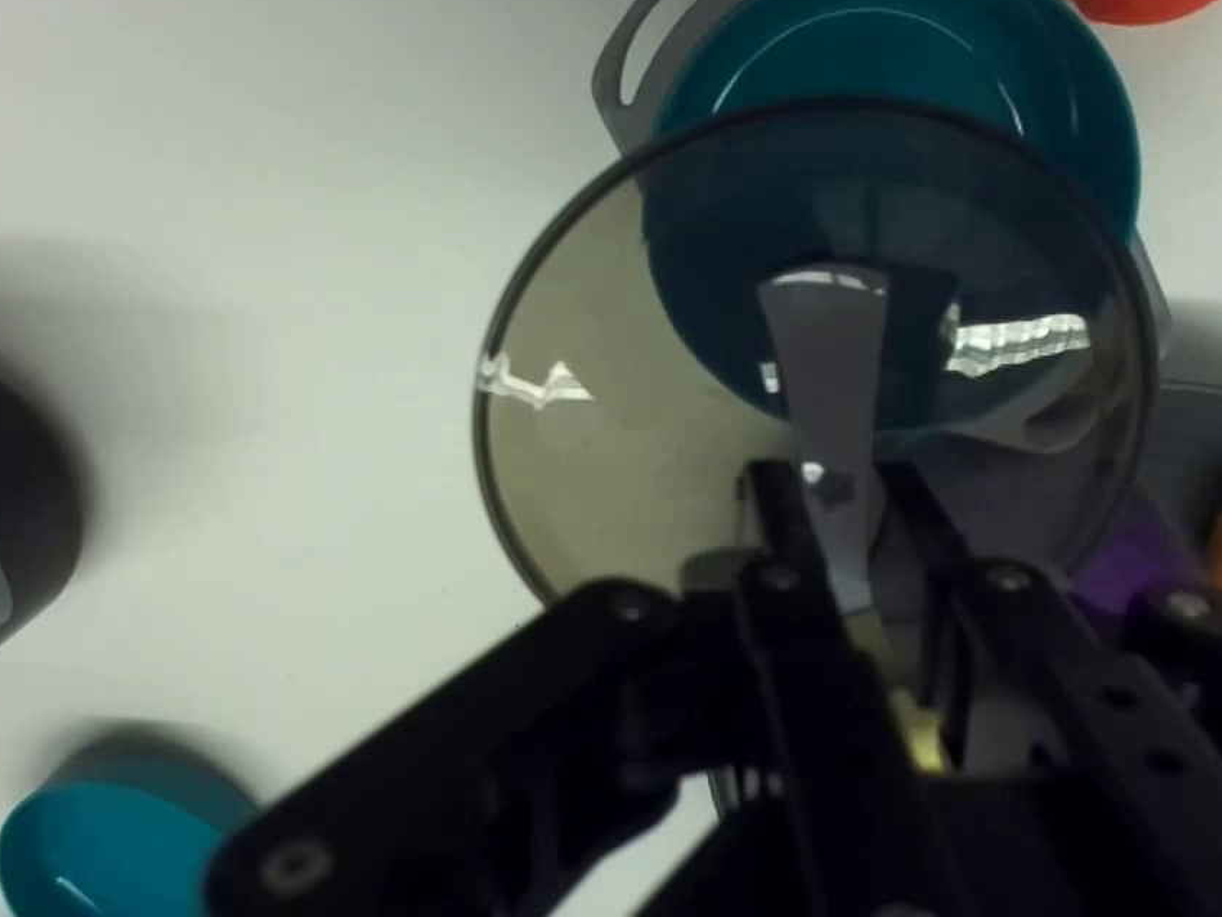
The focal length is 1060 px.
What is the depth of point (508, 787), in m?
0.096
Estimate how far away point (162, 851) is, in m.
0.452
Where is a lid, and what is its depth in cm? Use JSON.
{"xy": [830, 284], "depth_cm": 17.6}
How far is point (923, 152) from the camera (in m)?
0.169
